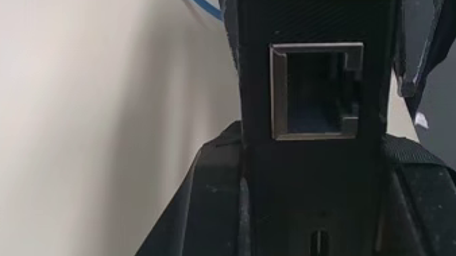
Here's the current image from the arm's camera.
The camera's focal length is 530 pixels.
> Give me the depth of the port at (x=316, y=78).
7.5 centimeters
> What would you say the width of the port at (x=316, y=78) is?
1.3 centimeters
